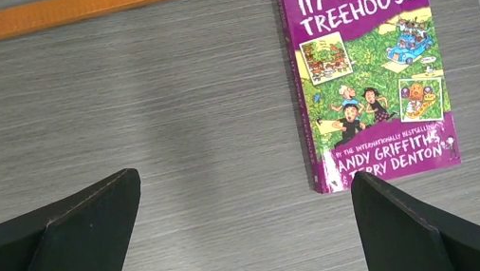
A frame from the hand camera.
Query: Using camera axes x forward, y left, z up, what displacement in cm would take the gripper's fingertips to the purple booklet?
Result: (17.6, -9.8, 11.4)
